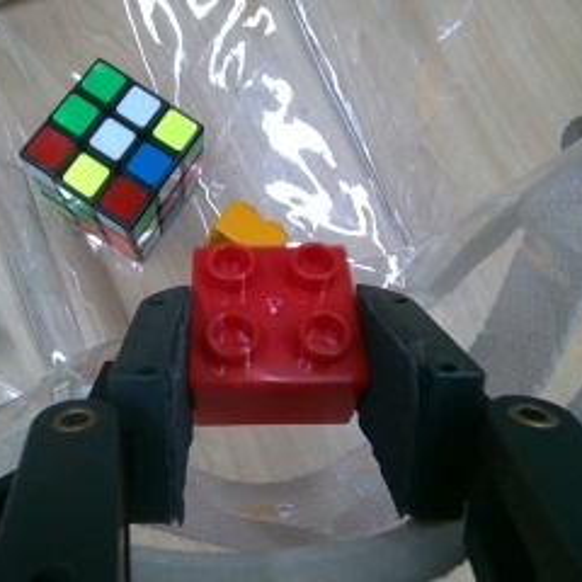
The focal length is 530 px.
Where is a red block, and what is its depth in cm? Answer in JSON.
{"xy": [277, 372], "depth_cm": 9.3}
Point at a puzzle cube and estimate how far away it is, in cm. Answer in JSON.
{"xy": [110, 156], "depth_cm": 21.6}
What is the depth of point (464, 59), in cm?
31.1
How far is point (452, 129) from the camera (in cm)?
30.2
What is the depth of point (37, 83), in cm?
27.9
